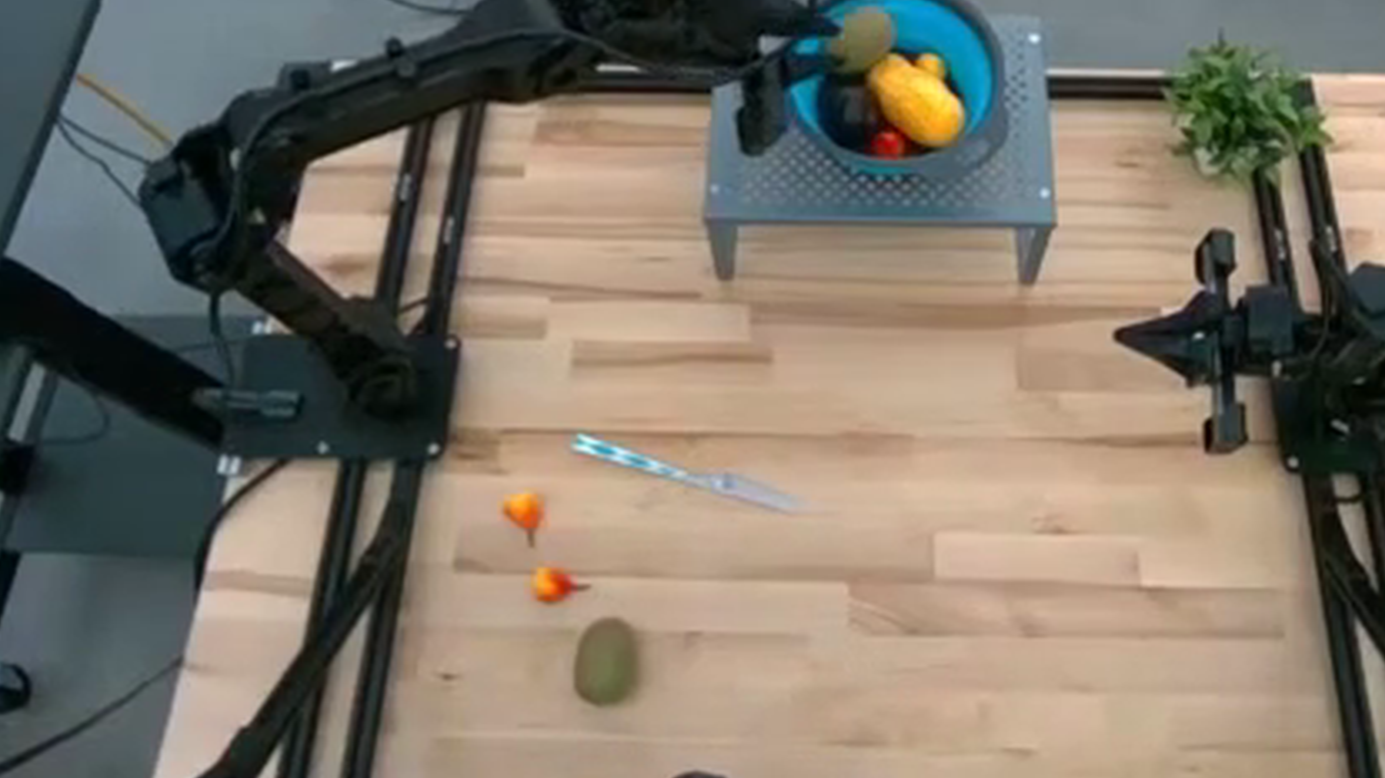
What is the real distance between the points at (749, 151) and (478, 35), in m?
0.21
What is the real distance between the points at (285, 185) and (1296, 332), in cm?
75.0
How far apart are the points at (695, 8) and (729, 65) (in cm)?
5.1
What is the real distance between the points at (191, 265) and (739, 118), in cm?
37.9
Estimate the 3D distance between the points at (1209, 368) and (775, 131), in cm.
39.0
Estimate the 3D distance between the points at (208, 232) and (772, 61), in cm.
39.8
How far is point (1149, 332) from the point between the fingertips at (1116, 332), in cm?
2.8
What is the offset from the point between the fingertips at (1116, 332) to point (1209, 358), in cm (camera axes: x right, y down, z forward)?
6.4, 1.8, -3.9
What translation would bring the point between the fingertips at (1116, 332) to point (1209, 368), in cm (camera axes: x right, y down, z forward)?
6.4, 2.6, -4.1
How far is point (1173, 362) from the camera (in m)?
0.89
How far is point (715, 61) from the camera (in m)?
0.81
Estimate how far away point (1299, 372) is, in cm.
79.7
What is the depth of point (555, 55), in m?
0.72
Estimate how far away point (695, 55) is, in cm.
79.5
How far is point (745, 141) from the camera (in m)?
0.81
